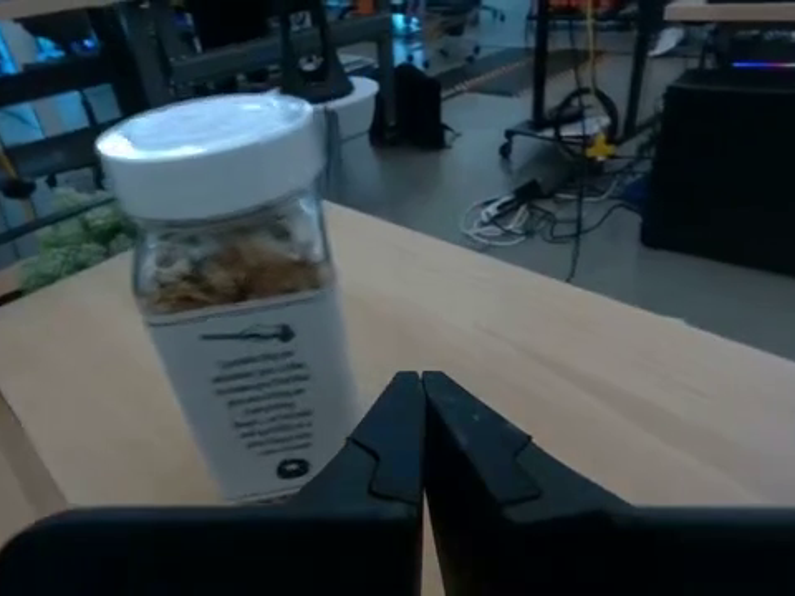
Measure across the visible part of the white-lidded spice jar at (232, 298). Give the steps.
True size: about 4.1 cm
Opposite edges: (144, 322), (333, 271)
Apparent size = sqrt((333 - 144)^2 + (322 - 271)^2) = 196 px
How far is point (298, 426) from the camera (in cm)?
13.5
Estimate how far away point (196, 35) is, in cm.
239.2
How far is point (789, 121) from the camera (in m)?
1.491
